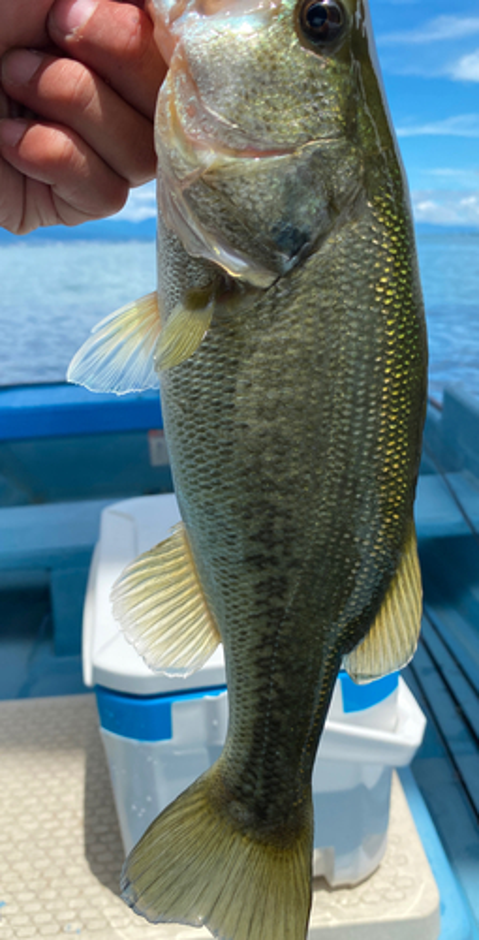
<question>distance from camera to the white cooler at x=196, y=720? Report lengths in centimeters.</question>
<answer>about 100.4 centimeters</answer>
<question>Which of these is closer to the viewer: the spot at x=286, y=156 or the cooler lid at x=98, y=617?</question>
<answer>the spot at x=286, y=156</answer>
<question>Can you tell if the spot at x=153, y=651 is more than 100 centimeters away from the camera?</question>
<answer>no</answer>
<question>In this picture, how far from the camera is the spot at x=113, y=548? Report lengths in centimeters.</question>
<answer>about 115.5 centimeters</answer>
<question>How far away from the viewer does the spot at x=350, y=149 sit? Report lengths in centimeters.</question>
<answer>about 58.8 centimeters</answer>
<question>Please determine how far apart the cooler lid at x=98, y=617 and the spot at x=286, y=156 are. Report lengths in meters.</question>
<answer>about 0.595 meters</answer>
